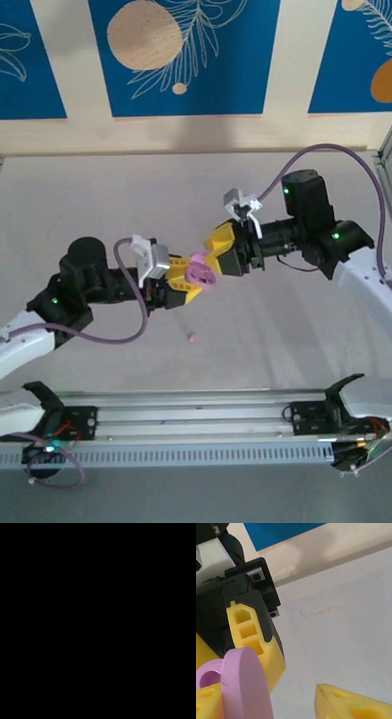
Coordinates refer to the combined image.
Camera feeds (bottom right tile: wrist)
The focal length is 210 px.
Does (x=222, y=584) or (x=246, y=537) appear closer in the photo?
(x=222, y=584)

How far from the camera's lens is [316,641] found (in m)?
0.511

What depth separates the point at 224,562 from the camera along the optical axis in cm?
15.7

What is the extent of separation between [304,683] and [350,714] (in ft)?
1.269

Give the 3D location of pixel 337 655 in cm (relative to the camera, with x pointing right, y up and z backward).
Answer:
(9.4, -7.6, -46.5)

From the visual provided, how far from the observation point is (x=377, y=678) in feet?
1.330

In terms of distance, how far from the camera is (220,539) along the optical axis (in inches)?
7.76

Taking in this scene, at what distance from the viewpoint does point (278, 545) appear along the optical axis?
0.692 meters

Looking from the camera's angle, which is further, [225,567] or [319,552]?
[319,552]

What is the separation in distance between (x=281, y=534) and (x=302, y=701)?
51.6 centimetres

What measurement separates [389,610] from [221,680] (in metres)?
0.505

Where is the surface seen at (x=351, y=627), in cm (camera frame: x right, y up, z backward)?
(13.7, -1.6, -50.8)

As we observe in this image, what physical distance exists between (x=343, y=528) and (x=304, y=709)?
0.571 meters

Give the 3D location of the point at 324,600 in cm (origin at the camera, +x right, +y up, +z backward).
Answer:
(8.8, 5.9, -60.7)

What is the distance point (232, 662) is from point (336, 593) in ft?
1.836

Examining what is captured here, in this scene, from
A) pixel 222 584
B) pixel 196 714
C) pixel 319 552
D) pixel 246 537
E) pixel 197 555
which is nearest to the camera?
pixel 196 714

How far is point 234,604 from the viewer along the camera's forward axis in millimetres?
138

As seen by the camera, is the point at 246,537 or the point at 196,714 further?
the point at 246,537

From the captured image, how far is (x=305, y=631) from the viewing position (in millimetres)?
543

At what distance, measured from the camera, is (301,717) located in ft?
1.288

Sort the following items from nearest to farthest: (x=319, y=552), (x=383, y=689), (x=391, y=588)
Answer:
(x=383, y=689), (x=391, y=588), (x=319, y=552)

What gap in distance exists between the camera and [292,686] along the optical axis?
44.4 cm

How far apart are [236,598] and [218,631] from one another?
0.049 meters
